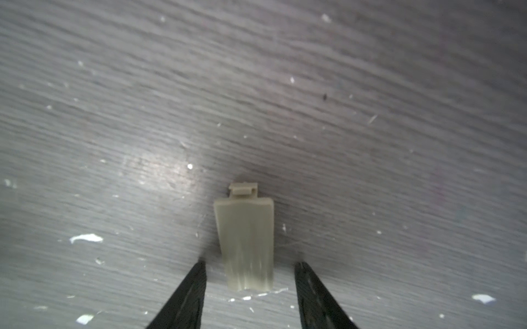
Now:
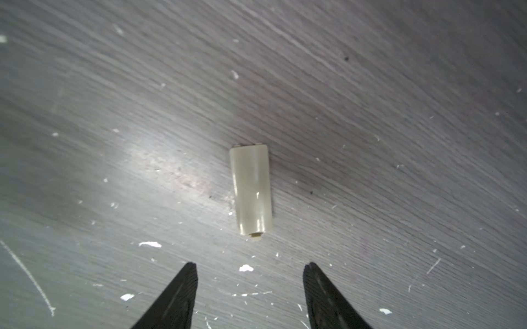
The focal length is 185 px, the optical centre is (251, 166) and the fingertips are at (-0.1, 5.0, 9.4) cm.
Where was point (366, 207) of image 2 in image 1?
[435, 109]
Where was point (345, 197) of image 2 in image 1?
[390, 94]
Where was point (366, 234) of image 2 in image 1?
[439, 165]
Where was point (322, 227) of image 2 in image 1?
[355, 164]
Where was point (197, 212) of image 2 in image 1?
[136, 171]
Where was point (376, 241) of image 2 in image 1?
[460, 177]
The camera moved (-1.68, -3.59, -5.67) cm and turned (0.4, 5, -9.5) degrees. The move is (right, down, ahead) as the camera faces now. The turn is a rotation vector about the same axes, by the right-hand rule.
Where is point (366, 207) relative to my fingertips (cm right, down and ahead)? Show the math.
Same point in image 1: (435, 109)
Lens distortion: small
With the camera's turn undone = (435, 109) rotated by (-0.4, -5, 9.5) degrees = (411, 142)
Parallax in y = 142 - 207 = -65 px
Pixels from centre = 142 - 166 = -24 px
Depth = (focal length × move down - pixels from centre × move ahead) / parallax = (185 × (-3.59) - (-24) × (-5.67)) / (-65) = (-664.15 - 136.08) / (-65) = -800.23 / (-65) = 12.3 cm
Right of the camera = (x - centre x) × depth / focal length = (366 - 251) × 12.3 / 185 = 7.6 cm
Down from the camera = (y - centre y) × depth / focal length = (207 - 166) × 12.3 / 185 = 2.7 cm
Offset = (right, down, depth) - fingertips = (7.6, 2.7, 12.3) - (-0.1, 5.0, 9.4) = (7.7, -2.3, 2.9) cm
Would closing now pinch that exact spot? no
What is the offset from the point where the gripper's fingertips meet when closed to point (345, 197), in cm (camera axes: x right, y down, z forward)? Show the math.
Same point in image 1: (390, 94)
Lens distortion: small
With the camera's turn undone = (390, 94) rotated by (-0.4, -5, 9.5) degrees = (375, 121)
Parallax in y = 121 - 197 = -76 px
Pixels from centre = 121 - 166 = -45 px
Depth = (focal length × move down - pixels from centre × move ahead) / parallax = (185 × (-3.59) - (-45) × (-5.67)) / (-76) = (-664.15 - 255.15) / (-76) = -919.3 / (-76) = 12.1 cm
Right of the camera = (x - centre x) × depth / focal length = (345 - 251) × 12.1 / 185 = 6.1 cm
Down from the camera = (y - centre y) × depth / focal length = (197 - 166) × 12.1 / 185 = 2.0 cm
Offset = (right, down, depth) - fingertips = (6.1, 2.0, 12.1) - (-0.1, 5.0, 9.4) = (6.2, -3.0, 2.7) cm
Would closing now pinch that exact spot? no
